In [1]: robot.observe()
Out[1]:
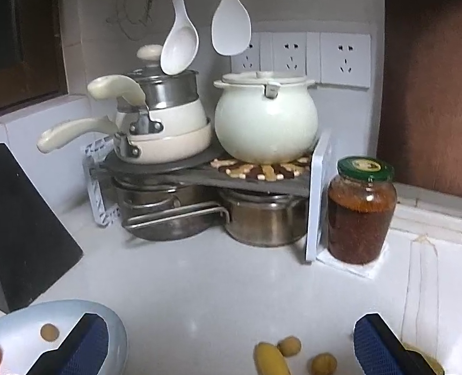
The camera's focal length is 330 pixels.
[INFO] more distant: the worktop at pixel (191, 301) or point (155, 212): point (155, 212)
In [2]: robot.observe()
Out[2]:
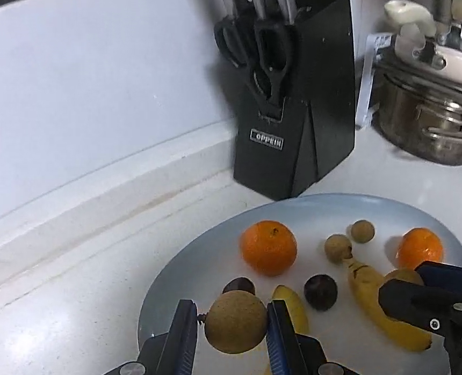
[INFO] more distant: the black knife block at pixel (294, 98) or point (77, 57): the black knife block at pixel (294, 98)
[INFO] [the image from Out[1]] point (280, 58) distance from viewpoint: 55 centimeters
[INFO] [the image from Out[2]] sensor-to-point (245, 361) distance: 21 centimeters
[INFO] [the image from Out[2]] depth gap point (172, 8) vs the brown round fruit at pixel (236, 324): 19 centimeters
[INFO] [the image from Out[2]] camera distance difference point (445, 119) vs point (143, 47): 11 centimeters
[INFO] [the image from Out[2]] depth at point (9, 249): 27 centimeters
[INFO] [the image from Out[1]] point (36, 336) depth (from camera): 34 centimeters
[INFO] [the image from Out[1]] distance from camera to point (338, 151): 57 centimeters
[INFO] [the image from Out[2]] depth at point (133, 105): 32 centimeters
